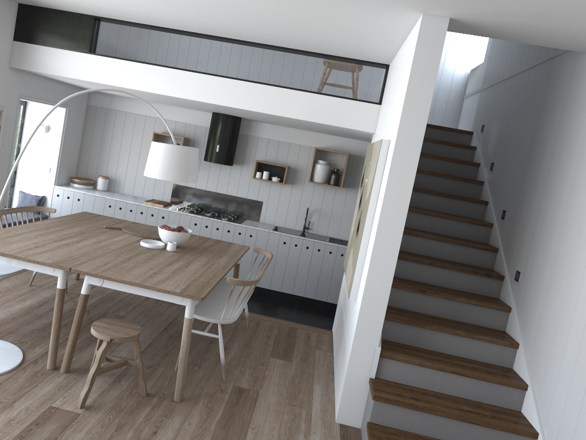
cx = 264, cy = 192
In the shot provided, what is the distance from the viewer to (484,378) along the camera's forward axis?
3414mm

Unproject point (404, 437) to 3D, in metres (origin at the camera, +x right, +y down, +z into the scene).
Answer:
(0.88, 1.52, 3.15)

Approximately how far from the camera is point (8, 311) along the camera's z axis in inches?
173

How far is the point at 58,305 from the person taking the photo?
139 inches

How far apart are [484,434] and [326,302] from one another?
351cm

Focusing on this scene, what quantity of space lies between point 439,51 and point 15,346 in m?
3.65

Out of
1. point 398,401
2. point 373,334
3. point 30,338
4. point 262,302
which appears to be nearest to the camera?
point 398,401

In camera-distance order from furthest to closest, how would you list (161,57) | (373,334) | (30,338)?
(161,57) → (30,338) → (373,334)

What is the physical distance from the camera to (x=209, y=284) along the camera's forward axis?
12.0 feet

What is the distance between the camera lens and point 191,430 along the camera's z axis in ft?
10.3

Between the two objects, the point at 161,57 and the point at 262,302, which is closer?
the point at 161,57

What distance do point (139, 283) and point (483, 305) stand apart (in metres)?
2.61

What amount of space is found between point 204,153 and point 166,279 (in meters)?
3.88

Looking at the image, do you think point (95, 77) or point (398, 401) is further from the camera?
point (95, 77)

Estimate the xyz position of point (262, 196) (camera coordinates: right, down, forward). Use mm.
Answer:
(-20, 56, 7227)

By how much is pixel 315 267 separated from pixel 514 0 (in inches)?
173

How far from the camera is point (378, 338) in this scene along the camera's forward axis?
3.48 metres

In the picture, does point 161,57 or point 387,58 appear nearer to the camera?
point 387,58

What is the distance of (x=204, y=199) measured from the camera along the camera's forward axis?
7.33 m

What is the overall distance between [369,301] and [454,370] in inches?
28.9

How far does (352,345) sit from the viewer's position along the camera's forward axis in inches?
138

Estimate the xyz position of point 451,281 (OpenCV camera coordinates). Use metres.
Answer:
(1.57, 0.73, 4.22)

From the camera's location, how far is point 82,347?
3967mm
